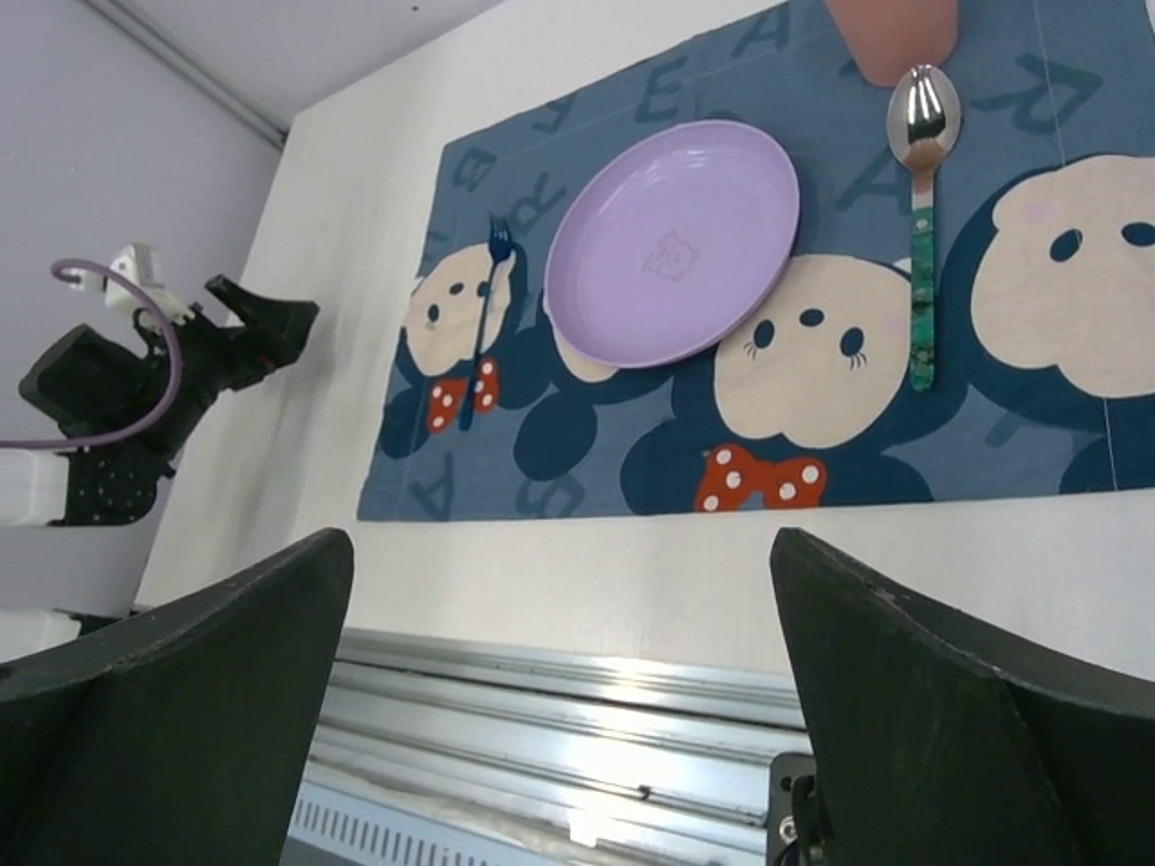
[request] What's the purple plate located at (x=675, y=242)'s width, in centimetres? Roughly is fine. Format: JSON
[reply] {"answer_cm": 20}
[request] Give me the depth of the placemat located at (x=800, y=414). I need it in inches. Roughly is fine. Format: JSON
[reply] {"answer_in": 17}
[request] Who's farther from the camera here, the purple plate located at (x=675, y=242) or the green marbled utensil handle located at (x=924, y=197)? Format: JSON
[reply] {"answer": "purple plate"}
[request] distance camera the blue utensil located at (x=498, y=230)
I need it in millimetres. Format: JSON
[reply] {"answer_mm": 649}
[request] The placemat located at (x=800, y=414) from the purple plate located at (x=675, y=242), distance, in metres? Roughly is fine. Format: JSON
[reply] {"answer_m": 0.17}
